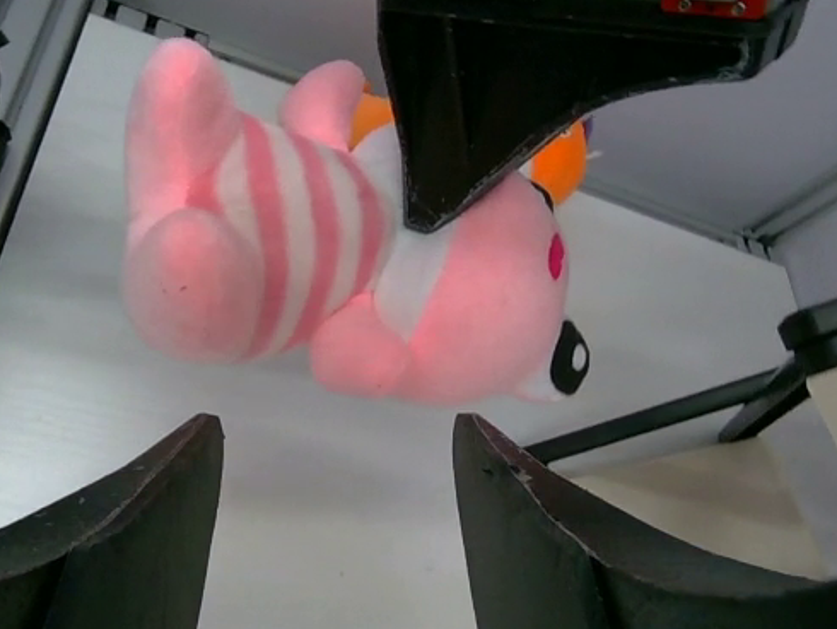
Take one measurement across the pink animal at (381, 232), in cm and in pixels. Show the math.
Actual size ≈ 14.4 cm
Edge pixels: (128, 198), (566, 258)
Size in pixels = √((566 - 128)² + (258 - 198)²) = 442 px
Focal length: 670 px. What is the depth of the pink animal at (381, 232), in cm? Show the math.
Depth = focal length · actual size / size in pixels = 670 · 14.4 / 442 = 21.8 cm
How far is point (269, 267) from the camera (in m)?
0.198
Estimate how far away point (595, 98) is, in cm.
16.7
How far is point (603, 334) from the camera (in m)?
0.544
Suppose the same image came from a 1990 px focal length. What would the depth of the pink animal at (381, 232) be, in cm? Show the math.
Depth = focal length · actual size / size in pixels = 1990 · 14.4 / 442 = 64.8 cm
